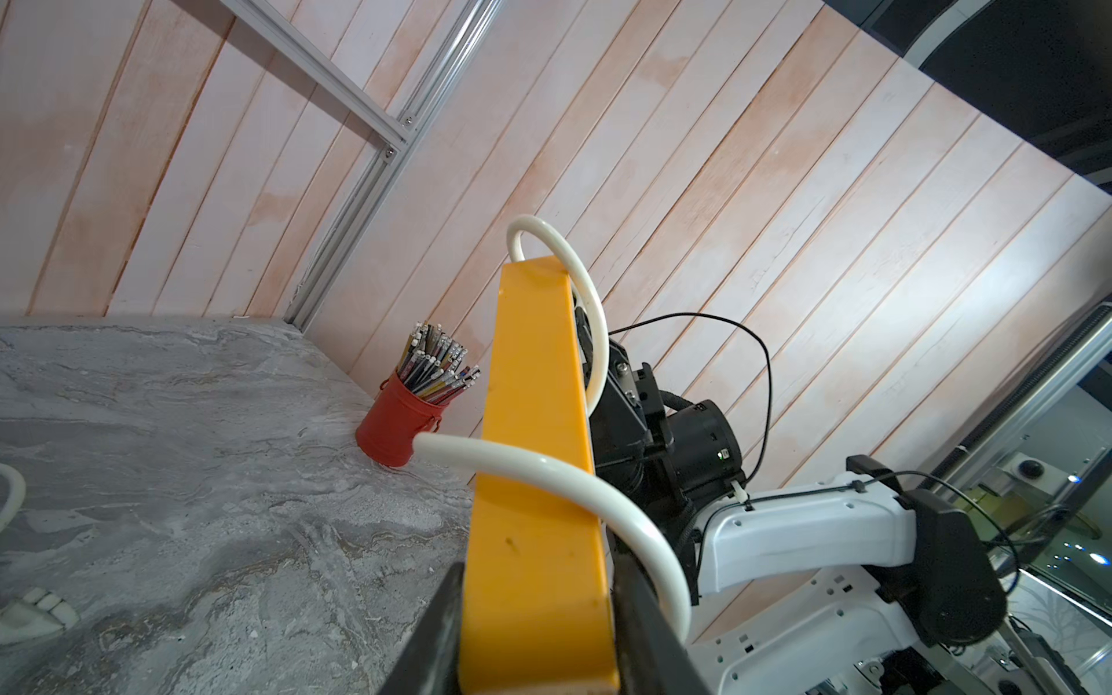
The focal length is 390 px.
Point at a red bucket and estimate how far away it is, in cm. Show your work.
Position in the image: (399, 416)
Edge pixels: (376, 461), (415, 396)
Size in pixels = sqrt((415 - 376)**2 + (461 - 396)**2) = 76 px
True size ~ 11.1 cm
Depth = focal length * true size / size in pixels = 390 * 11.1 / 76 = 57.0 cm
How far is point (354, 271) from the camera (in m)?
0.735
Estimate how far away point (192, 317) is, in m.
0.569
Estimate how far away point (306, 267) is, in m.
0.707
